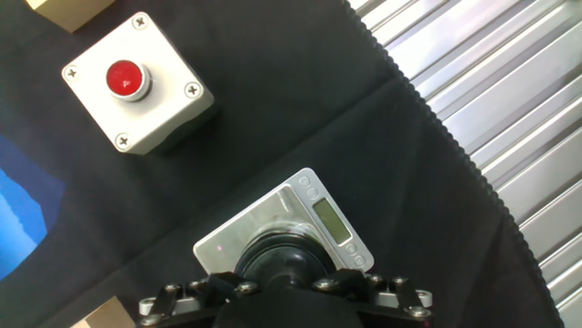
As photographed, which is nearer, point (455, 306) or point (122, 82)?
point (122, 82)

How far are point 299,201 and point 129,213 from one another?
0.152 m

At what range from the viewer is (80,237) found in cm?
36.7

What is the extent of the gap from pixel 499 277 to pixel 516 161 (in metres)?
0.106

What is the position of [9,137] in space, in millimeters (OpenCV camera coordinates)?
(-253, -21, 368)

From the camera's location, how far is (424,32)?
1.248 feet

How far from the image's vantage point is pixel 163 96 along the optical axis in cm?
28.9

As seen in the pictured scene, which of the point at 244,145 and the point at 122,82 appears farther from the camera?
the point at 244,145

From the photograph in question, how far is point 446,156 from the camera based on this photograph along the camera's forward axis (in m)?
0.376

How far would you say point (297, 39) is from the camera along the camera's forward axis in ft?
1.235

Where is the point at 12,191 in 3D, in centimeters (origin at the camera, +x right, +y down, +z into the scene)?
(-25.1, 2.8, 36.7)

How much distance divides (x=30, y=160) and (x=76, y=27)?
0.411 ft

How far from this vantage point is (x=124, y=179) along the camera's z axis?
0.369 m

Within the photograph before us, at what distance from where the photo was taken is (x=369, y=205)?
37.3cm

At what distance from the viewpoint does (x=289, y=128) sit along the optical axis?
1.228ft

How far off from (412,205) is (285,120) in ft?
0.456

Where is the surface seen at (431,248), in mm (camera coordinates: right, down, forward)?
(125, 79, 373)

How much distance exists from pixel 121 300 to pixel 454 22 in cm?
39.2

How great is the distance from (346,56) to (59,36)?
25.9 centimetres

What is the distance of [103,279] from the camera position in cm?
36.6

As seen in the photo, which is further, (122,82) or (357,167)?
(357,167)
